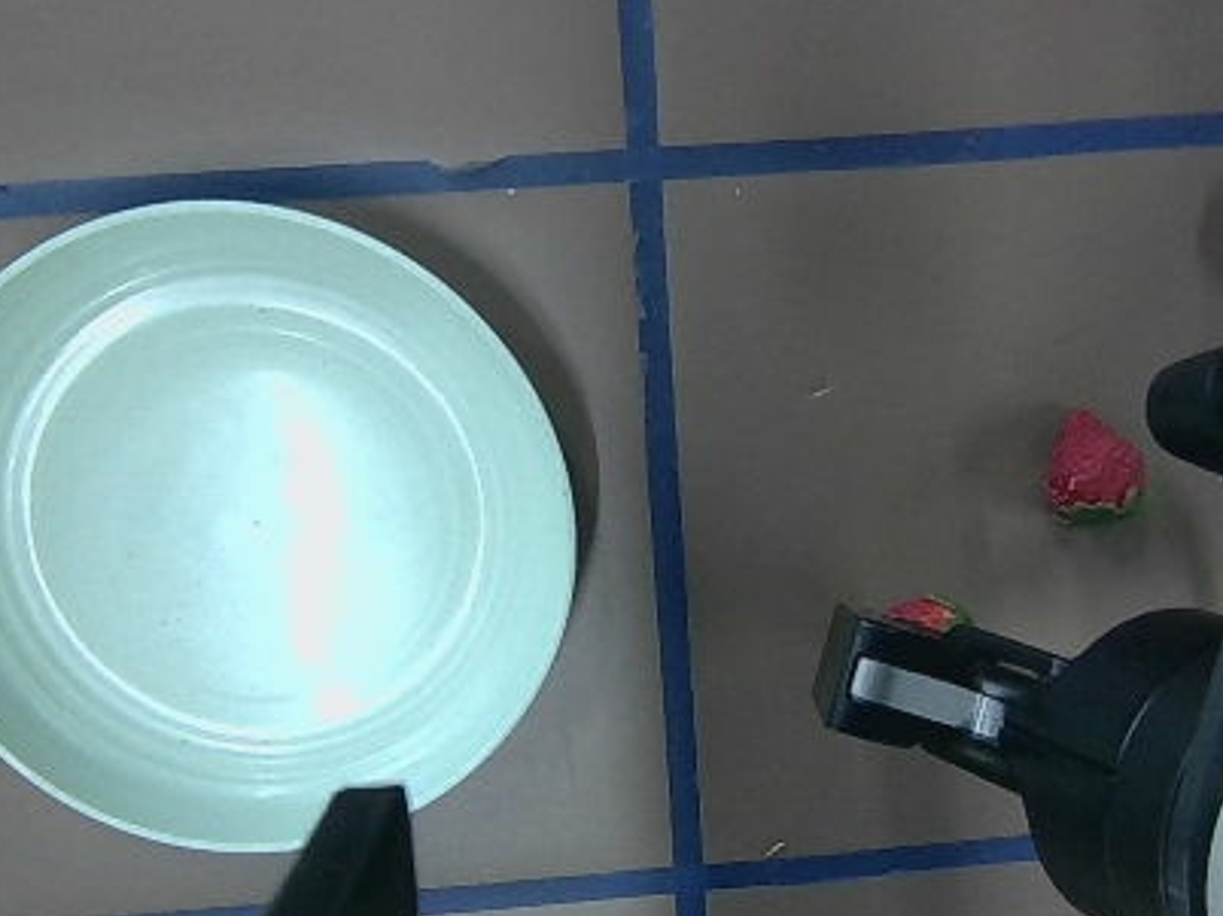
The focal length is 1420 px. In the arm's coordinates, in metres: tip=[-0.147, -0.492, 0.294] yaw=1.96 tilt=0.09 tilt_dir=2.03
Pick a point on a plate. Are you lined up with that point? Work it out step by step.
Plate: pixel (235, 524)
Going straight down, the gripper lands at: (707, 405)
Gap right in the image ≈ -0.147 m
Gap up in the image ≈ -0.033 m
Image right, in the arm's axes = (cos(yaw), sin(yaw)) = (cos(1.96), sin(1.96)) = (-0.379, 0.925)
Image up, in the arm's axes = (-sin(yaw), cos(yaw)) = (-0.925, -0.379)
Move = gap right × image right + gap up × image up = -0.147 × (-0.379, 0.925) + (-0.033) × (-0.925, -0.379) = (0.086, -0.123) m
Target = tip + move = (-0.147, -0.492) + (0.086, -0.123) = (-0.061, -0.615) m
Distance to move = √(0.086² + (-0.123)²) = 0.150 m
Lined up (within 0.02 m)? 0.150 ≥ 0.02, so no
